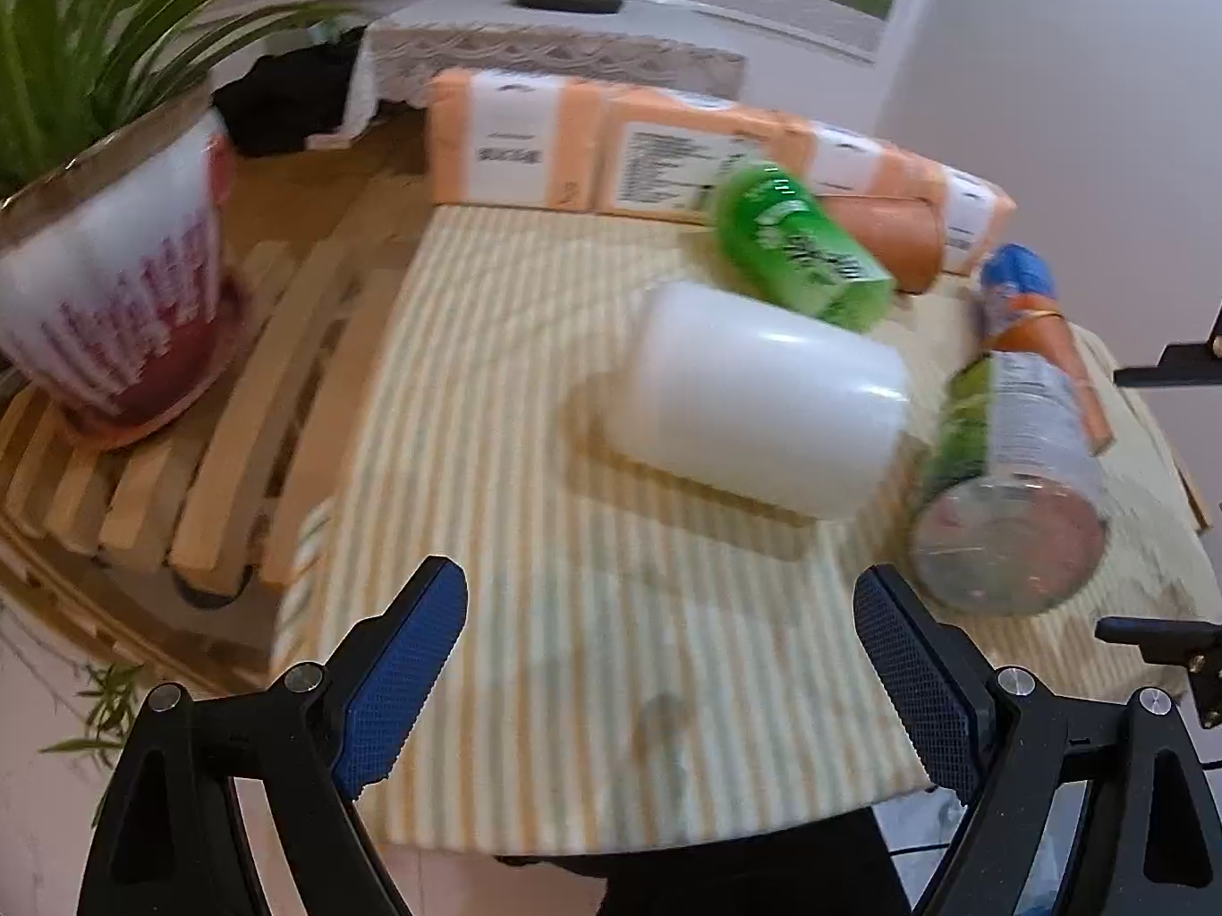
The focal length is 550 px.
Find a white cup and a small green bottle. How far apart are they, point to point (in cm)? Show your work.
White cup: pixel (740, 394), depth ≈ 17.6 cm
Small green bottle: pixel (770, 221), depth ≈ 29.1 cm
Offset across the image ≈ 10.6 cm
Depth offset = 29.1 − 17.6 = 11.5 cm
Straight-line distance = √(offset across the image² + depth offset²) = √(10.6² + 11.5²) = 15.6 cm
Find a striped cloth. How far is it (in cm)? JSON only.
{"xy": [660, 674], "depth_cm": 16.8}
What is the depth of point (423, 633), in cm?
9.0
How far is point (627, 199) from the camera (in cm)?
34.6
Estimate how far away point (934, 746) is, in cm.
7.0
